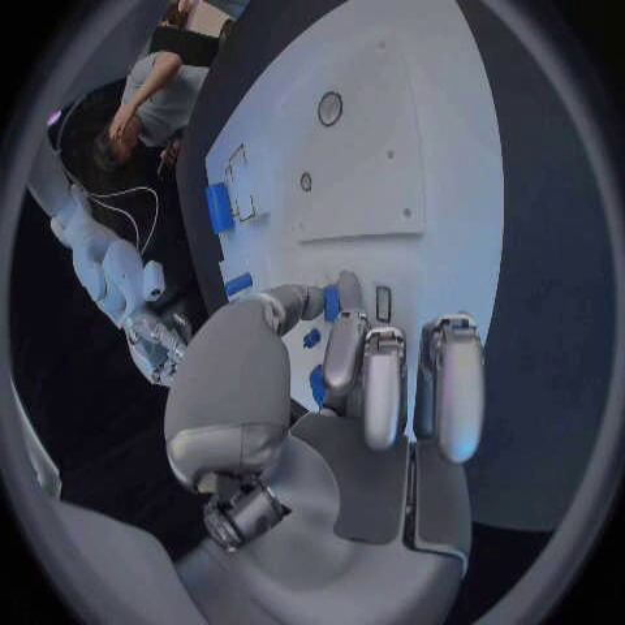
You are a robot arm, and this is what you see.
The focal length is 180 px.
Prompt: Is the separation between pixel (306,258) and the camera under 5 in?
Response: no

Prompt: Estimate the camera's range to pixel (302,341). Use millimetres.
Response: 231 mm

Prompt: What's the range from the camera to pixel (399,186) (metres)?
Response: 0.094 m

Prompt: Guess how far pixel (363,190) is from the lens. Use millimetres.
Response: 108 mm

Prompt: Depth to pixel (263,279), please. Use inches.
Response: 9.0 in

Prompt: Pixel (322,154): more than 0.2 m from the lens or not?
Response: no

